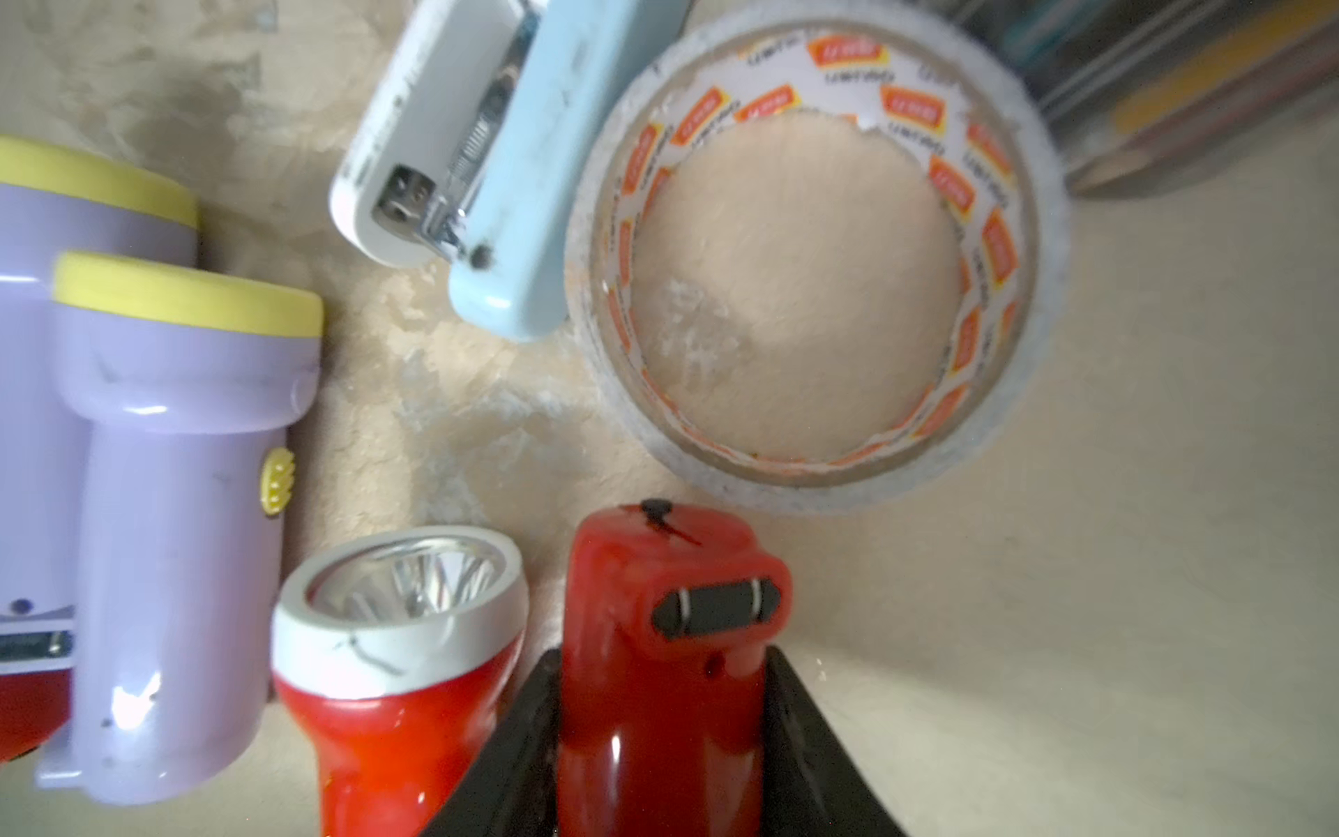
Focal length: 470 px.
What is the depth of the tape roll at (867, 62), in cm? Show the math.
Real span ≈ 9.1 cm
Edges: (566, 256), (1067, 256)
Span in pixels = 1067 - 566 = 501 px
Depth = focal length * real span / span in pixels = 470 * 9.1 / 501 = 8.5 cm
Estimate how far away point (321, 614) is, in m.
0.088
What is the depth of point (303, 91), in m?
0.136
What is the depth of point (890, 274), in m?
0.108
